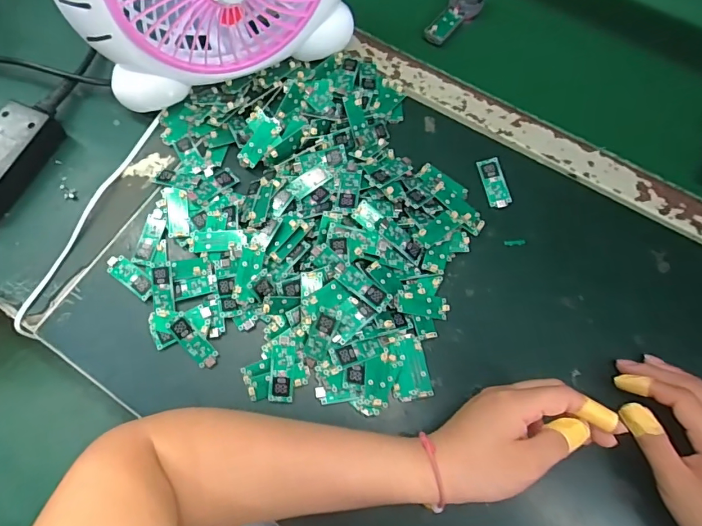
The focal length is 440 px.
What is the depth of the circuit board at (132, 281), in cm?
38.9
